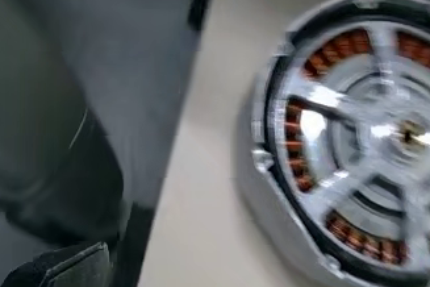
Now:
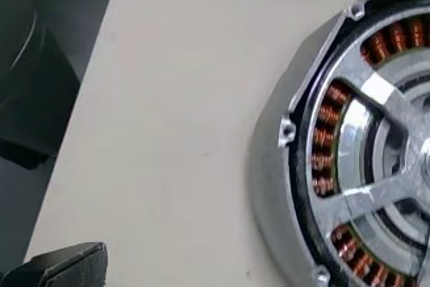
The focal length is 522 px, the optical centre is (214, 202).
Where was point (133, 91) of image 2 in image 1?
[204, 162]
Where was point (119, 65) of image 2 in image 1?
[190, 142]
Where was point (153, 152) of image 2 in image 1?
[225, 210]
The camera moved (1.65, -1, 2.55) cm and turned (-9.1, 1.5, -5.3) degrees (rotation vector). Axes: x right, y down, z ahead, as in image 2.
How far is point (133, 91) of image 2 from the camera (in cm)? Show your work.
In image 1: (204, 162)
Lens distortion: small
With the camera's turn undone = (204, 162) rotated by (9.1, -1.5, 5.3) degrees = (198, 75)
Parallax in x = 198 - 133 = 65 px
Pixels from centre = 198 - 214 = -16 px
Depth = (focal length × move right - pixels from centre × move ahead) / parallax = (522 × 1.65 - (-16) × 2.55) / 65 = (861.3 - (-40.8)) / 65 = 902.1 / 65 = 13.9 cm
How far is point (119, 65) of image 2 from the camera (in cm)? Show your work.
In image 1: (190, 142)
Lens distortion: small
With the camera's turn undone = (190, 142) rotated by (9.1, -1.5, 5.3) degrees = (185, 53)
Parallax in x = 185 - 119 = 66 px
Pixels from centre = 185 - 214 = -29 px
Depth = (focal length × move right - pixels from centre × move ahead) / parallax = (522 × 1.65 - (-29) × 2.55) / 66 = (861.3 - (-73.95)) / 66 = 935.25 / 66 = 14.2 cm
